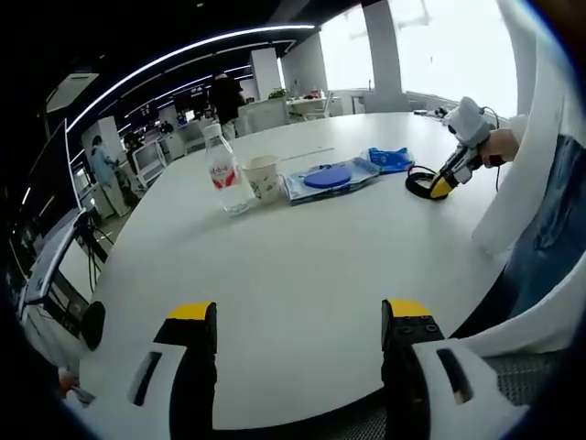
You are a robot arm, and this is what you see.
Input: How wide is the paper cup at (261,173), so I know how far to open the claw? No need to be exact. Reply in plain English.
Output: The physical width of the paper cup at (261,173) comes out to 6 cm.
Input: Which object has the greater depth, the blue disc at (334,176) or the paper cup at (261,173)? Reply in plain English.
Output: Out of the blue disc at (334,176) and the paper cup at (261,173), the one further from the camera is the blue disc.
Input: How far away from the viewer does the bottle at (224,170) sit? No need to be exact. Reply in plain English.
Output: Seen from the camera, the bottle at (224,170) lies at a depth of 31 cm.
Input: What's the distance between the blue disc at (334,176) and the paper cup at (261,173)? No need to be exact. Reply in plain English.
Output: The real-world distance between the blue disc at (334,176) and the paper cup at (261,173) is approximately 16 cm.
